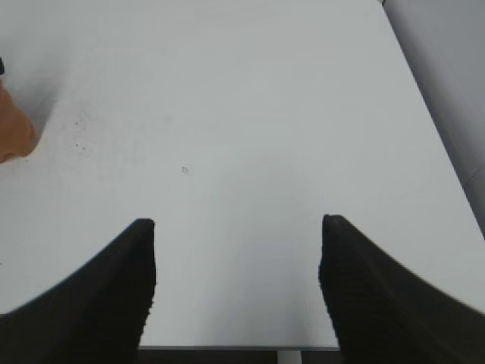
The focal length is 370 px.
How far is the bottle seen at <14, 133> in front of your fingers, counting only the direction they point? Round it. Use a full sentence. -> The bottle seen at <14, 133> lies ahead of the gripper tips, along the gripper axis, by 29 centimeters.
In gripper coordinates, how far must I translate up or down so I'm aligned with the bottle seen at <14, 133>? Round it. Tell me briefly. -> Go 6 centimeters down.
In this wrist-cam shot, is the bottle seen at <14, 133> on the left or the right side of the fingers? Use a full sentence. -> Aligning the TCP with the bottle seen at <14, 133> requires a shift to the left.
